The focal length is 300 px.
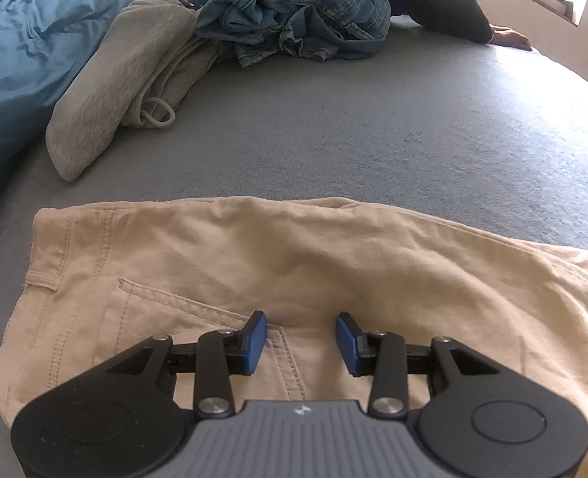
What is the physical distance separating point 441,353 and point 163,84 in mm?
326

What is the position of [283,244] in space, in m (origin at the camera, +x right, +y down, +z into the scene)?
(-0.006, 0.003, 0.159)

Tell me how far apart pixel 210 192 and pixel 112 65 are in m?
0.193

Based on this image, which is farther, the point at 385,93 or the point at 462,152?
the point at 385,93

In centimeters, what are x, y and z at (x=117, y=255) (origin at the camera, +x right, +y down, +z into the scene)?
(-12.2, 1.1, 17.6)

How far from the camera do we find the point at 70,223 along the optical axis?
173 mm

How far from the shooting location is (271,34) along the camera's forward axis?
277 millimetres

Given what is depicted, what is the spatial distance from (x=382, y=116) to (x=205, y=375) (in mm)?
257

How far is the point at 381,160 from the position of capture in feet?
0.711

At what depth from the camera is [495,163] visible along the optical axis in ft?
0.688

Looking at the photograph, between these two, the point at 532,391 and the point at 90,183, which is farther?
the point at 90,183

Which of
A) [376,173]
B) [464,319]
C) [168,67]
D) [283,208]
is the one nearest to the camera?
[464,319]

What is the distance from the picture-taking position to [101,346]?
0.459ft

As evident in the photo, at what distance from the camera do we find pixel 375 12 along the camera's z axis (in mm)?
292

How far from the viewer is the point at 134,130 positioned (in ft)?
0.883

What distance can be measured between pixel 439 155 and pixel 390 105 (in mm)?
79

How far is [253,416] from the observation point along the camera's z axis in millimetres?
56

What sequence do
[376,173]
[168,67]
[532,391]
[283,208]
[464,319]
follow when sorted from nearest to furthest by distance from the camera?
[532,391]
[464,319]
[283,208]
[376,173]
[168,67]

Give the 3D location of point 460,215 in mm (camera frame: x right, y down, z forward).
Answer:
(117, -17, 183)

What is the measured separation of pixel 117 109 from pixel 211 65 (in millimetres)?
144

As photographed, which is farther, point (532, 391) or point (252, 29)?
point (252, 29)

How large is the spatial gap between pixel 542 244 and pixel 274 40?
13.90 inches

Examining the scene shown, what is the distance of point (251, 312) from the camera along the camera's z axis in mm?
152
